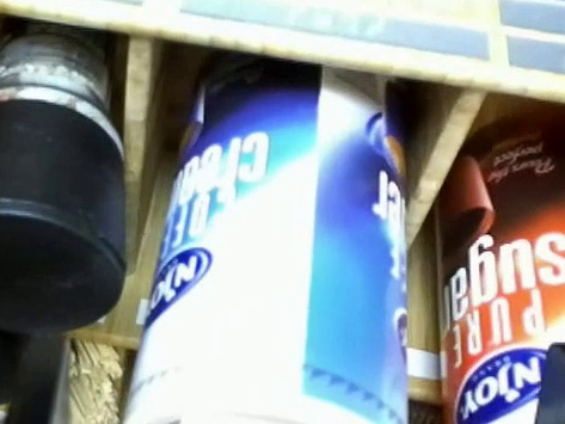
the black-capped grinder at (5, 226) to the red-and-white spice tub at (553, 306) dist: 16 cm.
depth offset the red-and-white spice tub at (553, 306) relative to the spot at pixel (283, 296): 4 cm.
estimated 3D distance, the spot at pixel (400, 102) to the spot at pixel (283, 296): 11 cm.
